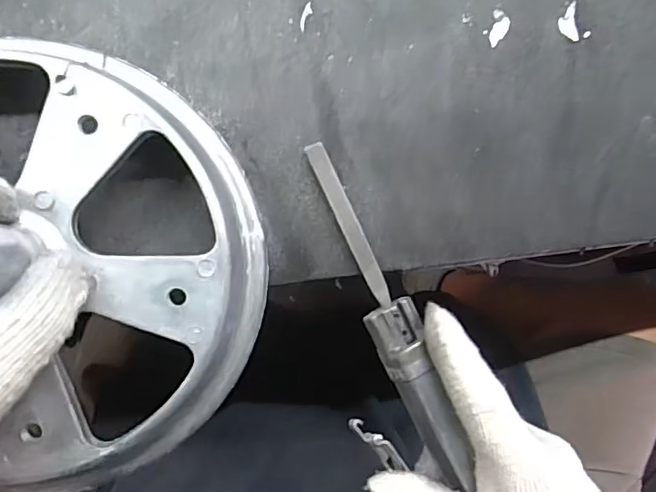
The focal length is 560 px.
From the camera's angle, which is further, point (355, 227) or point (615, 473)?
point (615, 473)

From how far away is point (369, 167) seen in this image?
0.304 metres

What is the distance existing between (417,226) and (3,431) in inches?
8.52

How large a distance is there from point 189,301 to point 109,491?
0.733 feet

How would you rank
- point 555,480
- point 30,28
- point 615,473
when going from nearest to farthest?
1. point 555,480
2. point 30,28
3. point 615,473

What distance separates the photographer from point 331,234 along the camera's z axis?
299mm

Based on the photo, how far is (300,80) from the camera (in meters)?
0.302

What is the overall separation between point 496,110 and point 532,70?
3.1 cm

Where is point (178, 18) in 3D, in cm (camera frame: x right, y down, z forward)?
(-7.2, -11.3, 29.9)

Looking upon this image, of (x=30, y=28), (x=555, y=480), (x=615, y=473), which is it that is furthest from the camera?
(x=615, y=473)

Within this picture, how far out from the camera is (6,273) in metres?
0.224

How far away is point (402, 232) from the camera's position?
0.997ft

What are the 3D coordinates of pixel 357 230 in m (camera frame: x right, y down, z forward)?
(0.017, -0.007, 0.296)

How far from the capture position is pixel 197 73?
299 millimetres

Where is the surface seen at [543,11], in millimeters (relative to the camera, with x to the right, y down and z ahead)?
(122, -131, 313)

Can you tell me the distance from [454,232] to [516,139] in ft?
0.207

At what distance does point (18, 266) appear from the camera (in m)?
0.230

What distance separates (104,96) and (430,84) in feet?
0.531

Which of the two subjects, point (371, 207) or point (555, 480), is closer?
point (555, 480)

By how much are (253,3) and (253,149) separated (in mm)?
74

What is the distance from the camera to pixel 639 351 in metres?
0.431

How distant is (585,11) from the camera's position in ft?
1.027

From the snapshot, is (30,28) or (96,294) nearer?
(96,294)
